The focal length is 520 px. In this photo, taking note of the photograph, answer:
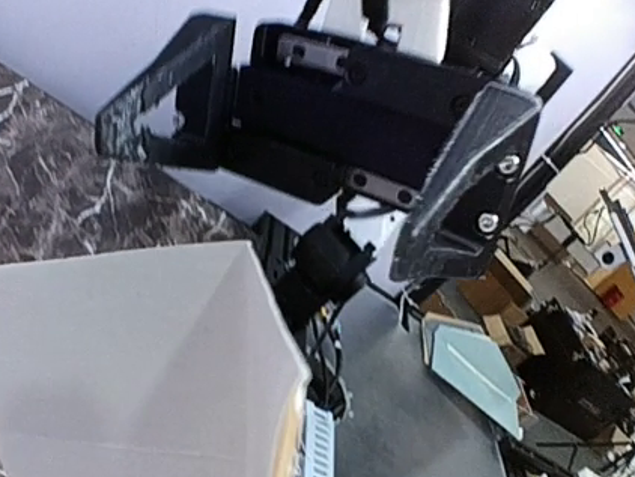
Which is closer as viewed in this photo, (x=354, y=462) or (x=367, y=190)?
(x=367, y=190)

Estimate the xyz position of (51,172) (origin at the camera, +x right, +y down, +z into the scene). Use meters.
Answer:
(-0.302, -0.077, 0.532)

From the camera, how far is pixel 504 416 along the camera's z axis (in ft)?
2.73

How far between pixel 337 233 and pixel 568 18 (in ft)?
1.57

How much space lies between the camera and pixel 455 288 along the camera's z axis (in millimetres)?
3731

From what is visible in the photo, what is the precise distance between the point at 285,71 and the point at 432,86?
63mm

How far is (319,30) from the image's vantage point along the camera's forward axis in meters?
0.20

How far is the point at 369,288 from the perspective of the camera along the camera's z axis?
0.87 meters

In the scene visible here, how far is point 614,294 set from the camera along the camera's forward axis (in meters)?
4.88

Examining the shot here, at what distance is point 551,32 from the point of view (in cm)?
66.6

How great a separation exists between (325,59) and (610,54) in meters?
0.69

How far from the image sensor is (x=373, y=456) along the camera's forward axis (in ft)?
1.85

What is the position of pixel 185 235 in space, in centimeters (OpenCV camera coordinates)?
(-16.3, -0.4, 62.7)

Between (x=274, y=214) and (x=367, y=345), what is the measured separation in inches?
9.74

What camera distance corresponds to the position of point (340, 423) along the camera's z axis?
56.9 centimetres

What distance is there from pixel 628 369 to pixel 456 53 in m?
4.05

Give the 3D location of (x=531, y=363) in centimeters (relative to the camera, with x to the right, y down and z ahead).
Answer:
(154.1, 87.4, 340.6)

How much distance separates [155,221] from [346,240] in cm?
23.2

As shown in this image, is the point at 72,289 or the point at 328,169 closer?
the point at 72,289

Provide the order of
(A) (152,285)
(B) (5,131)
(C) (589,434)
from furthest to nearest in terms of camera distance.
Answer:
(C) (589,434), (B) (5,131), (A) (152,285)

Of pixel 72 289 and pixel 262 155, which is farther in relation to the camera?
pixel 262 155

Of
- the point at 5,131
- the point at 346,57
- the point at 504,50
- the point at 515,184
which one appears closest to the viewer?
the point at 515,184

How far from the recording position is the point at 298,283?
598 mm
